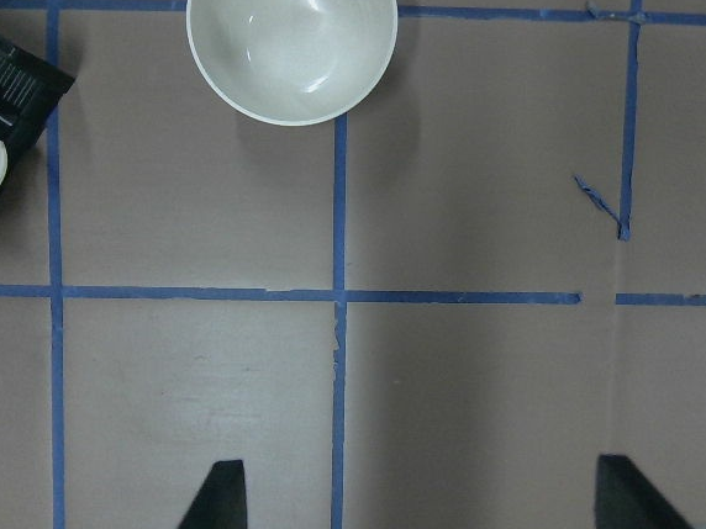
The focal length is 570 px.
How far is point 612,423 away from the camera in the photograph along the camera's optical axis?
494 mm

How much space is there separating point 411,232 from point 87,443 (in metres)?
0.334

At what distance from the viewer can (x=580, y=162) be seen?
48.1 centimetres

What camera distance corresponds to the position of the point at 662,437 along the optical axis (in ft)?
1.621

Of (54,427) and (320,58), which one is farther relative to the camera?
(54,427)

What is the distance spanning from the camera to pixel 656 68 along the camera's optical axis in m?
0.475

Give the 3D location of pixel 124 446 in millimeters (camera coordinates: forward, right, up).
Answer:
(502, -198, -158)

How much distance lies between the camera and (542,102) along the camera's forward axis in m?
0.478

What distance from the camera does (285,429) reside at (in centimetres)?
49.9

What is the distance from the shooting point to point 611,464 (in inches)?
5.37

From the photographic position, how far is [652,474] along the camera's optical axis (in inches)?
19.53

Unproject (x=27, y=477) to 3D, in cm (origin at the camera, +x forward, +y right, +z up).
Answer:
(50.4, -28.2, -18.5)

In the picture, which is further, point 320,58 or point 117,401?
point 117,401

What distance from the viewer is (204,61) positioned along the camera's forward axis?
0.415 meters

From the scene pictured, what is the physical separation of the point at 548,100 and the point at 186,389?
395 mm

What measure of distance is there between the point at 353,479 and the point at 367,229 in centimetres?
21.8

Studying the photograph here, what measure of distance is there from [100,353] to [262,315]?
0.142 m

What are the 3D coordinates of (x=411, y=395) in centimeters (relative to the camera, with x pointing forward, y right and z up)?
(49.5, 5.1, -11.4)

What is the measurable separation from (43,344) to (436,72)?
0.406m

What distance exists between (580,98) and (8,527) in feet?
2.026
